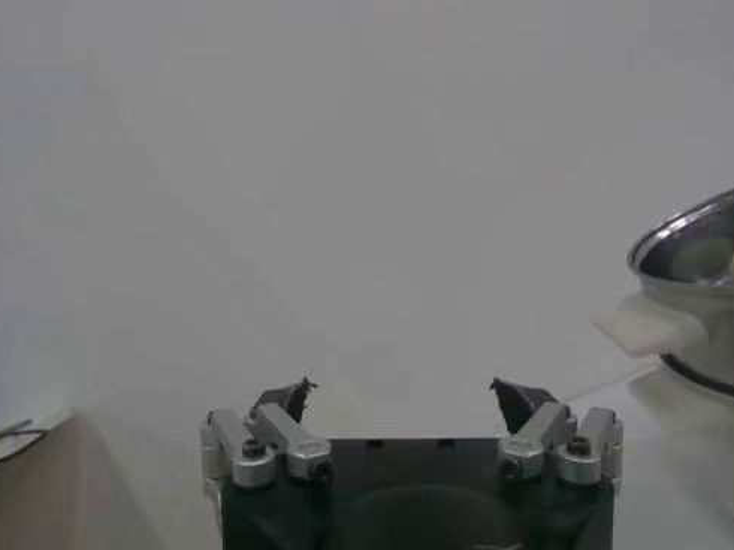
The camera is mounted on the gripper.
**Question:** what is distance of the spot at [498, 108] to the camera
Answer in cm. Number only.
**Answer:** 57.6

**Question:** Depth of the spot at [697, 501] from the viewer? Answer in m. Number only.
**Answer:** 0.422

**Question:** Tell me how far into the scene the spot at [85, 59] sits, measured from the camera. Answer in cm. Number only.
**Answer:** 58.7

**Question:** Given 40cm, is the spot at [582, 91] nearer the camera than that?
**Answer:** no

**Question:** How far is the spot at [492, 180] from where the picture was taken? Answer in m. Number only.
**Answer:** 0.593

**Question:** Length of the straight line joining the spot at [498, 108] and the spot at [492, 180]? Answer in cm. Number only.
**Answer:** 8.3

